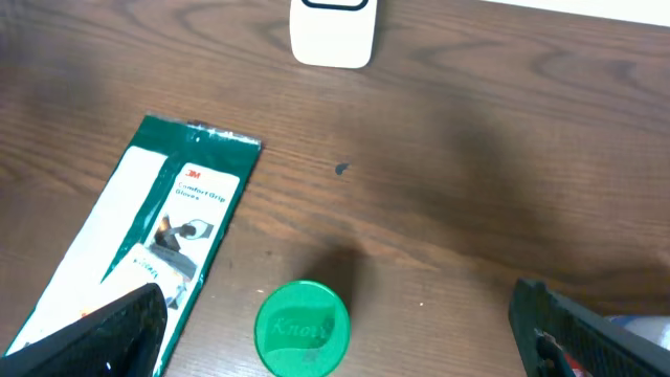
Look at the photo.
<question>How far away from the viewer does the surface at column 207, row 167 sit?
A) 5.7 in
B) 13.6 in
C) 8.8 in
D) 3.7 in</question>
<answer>B</answer>
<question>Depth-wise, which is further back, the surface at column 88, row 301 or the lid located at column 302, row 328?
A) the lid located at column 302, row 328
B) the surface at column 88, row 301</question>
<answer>B</answer>
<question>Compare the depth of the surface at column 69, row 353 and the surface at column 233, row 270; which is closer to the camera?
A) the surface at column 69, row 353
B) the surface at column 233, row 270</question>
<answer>A</answer>
